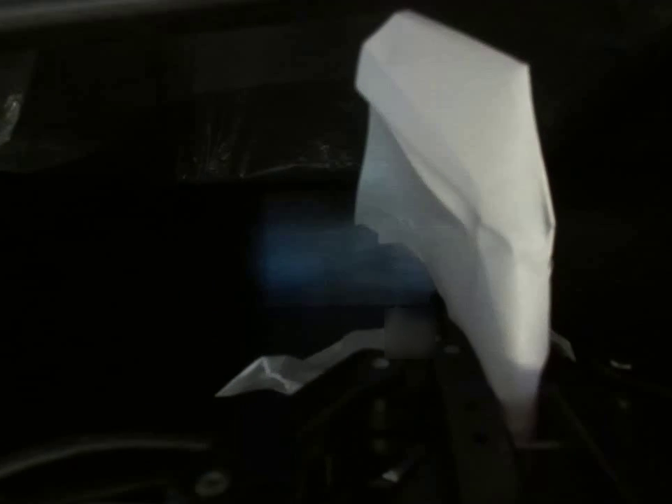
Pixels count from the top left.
1. If I'm looking through this camera, how far away is the crumpled paper at (474, 153)?
0.114 m.
2. How far is the crumpled paper at (474, 153) to pixel (523, 382)?
0.053 m.
3. At what distance from the camera does pixel (502, 363) appear?
0.115 m.
4. Determine whether pixel (190, 29) is located at a distance greater than 0.08 m from the camera.
Yes.
5. Which is the more faraway one, pixel (227, 145) or pixel (465, 408)?
Pixel (227, 145).
6. Looking at this photo, is pixel (305, 148) farther from the camera than pixel (523, 382)?
Yes.
7. depth from camera for pixel (226, 172)
0.529 m.
8. dist pixel (227, 145) to pixel (226, 172)?
0.027 m.
